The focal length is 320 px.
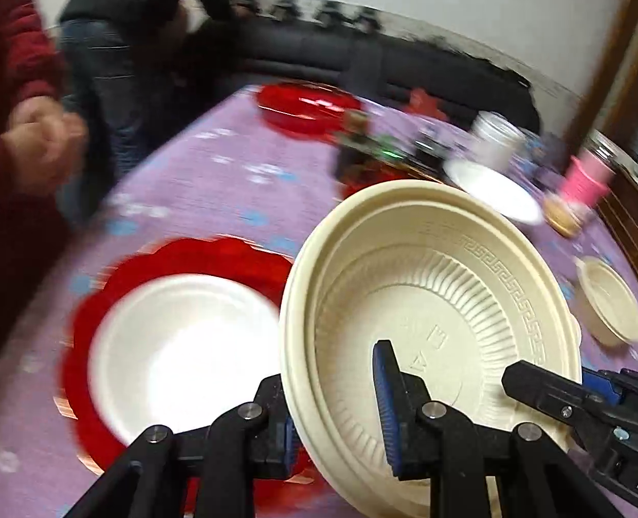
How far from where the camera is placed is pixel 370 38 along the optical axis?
1.198 meters

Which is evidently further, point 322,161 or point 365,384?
point 322,161

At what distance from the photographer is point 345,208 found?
0.121m

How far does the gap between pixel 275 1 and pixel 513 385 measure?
174.7 cm

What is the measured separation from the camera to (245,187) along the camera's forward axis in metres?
0.369

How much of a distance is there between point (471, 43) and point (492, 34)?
137mm

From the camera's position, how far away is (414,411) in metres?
0.083

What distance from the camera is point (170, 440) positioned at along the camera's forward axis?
0.227 feet

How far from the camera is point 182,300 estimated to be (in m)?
0.208

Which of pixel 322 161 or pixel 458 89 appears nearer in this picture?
pixel 322 161

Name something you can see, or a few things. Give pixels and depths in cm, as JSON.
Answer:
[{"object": "ribbed cream bowl", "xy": [426, 333], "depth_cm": 15.3}]

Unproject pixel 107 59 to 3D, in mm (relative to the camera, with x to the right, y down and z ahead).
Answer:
(-652, -602, 652)

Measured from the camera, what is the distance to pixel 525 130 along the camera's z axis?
1.068 m

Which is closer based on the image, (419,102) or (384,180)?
(384,180)

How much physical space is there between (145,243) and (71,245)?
9.5cm

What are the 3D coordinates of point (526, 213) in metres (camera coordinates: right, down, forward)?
(0.290, -0.067, 0.374)

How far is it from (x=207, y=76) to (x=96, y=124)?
656 millimetres

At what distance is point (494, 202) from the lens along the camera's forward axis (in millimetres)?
419
